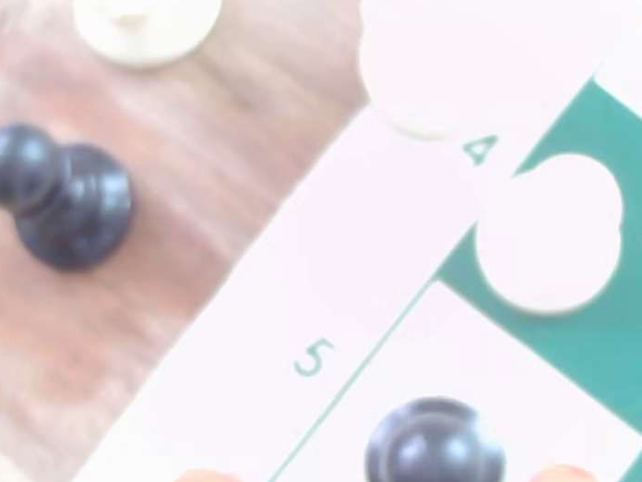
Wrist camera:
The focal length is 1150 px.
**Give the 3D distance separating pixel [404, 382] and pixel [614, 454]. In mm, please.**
Roughly 30 mm.

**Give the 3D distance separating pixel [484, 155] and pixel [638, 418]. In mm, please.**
Roughly 42 mm.

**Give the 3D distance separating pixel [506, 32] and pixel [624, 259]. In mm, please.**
Roughly 35 mm.

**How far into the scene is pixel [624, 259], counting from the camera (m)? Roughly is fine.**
Depth: 0.15 m.

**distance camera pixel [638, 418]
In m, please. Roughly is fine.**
I'd say 0.15 m.

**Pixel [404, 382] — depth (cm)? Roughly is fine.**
It's about 15 cm away.

